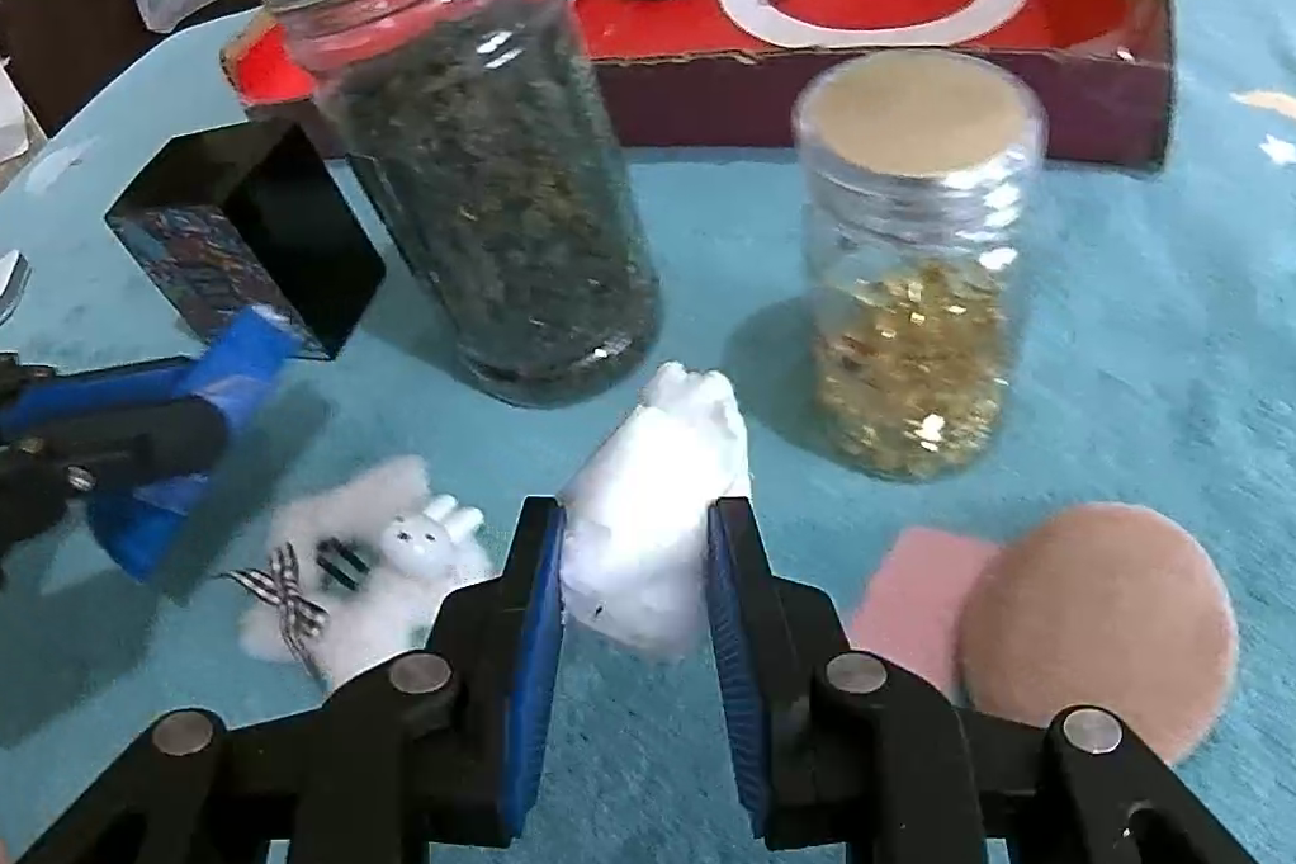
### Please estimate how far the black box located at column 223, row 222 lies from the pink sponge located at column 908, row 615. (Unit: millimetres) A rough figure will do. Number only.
193

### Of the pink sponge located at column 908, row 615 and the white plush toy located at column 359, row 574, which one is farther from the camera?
white plush toy

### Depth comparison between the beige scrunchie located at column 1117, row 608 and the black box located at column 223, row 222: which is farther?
black box

